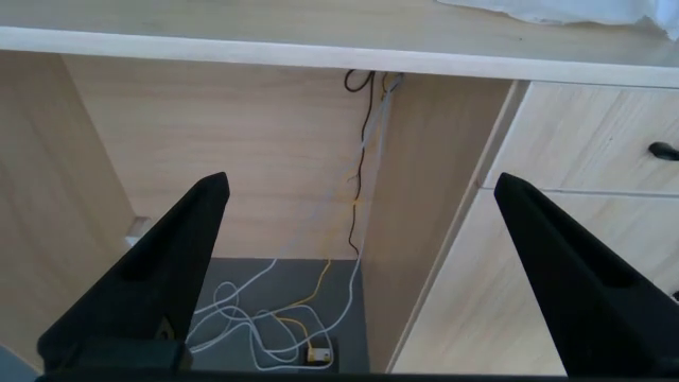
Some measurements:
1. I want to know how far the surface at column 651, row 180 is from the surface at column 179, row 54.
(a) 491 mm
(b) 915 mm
(a) 491 mm
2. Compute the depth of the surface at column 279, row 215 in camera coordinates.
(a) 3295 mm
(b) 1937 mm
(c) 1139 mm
(c) 1139 mm
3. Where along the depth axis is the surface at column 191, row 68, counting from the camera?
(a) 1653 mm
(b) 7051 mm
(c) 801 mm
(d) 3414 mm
(c) 801 mm
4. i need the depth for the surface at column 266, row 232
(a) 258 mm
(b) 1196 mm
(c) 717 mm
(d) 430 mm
(b) 1196 mm
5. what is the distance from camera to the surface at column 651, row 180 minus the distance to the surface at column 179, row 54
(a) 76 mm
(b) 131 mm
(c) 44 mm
(b) 131 mm
